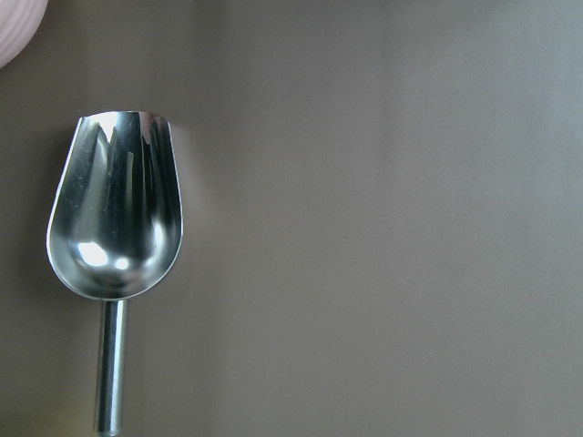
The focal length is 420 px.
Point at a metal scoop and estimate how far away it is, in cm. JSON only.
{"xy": [115, 219], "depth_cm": 32.1}
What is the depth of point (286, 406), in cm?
35.2
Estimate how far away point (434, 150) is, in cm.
34.6
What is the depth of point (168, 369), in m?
0.349
